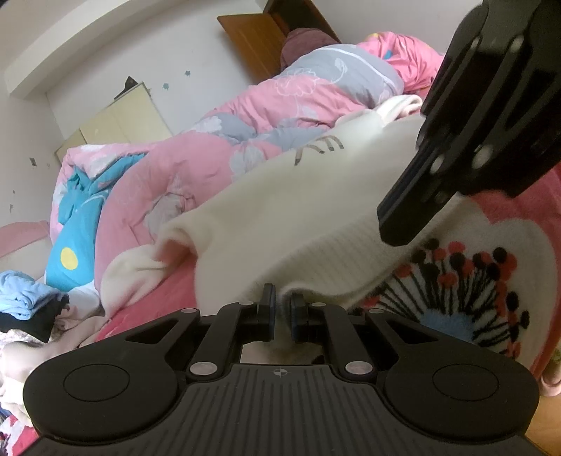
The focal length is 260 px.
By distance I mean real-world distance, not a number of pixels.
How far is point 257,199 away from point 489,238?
0.930 ft

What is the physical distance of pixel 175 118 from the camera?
87.32 inches

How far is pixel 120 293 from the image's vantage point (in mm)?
375

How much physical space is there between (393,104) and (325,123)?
0.601 ft

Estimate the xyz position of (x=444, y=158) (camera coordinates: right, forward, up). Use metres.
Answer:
(0.058, 0.079, 0.026)

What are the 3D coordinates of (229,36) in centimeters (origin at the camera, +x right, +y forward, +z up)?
(-52.7, 205.6, 194.9)

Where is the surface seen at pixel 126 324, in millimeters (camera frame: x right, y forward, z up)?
(-218, 306, -130)

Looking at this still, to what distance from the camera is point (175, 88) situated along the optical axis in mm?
2150

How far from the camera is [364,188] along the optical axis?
24.8cm

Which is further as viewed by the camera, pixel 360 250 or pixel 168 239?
pixel 168 239

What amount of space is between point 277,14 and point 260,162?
2.776 metres

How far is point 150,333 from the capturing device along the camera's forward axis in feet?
0.250

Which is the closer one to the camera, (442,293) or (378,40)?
(442,293)

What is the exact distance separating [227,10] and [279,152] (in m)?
2.799

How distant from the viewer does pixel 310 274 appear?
149mm

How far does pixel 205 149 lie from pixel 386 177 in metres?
0.395

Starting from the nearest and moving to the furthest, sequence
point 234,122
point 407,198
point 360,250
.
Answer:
point 407,198 < point 360,250 < point 234,122

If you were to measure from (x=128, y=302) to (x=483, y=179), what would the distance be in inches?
18.98

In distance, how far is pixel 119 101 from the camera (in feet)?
5.705

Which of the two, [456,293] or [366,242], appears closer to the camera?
[456,293]

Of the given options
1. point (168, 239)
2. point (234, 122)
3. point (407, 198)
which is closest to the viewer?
point (407, 198)

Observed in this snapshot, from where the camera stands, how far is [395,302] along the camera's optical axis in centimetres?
12.2

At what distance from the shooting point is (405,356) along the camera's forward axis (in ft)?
0.204
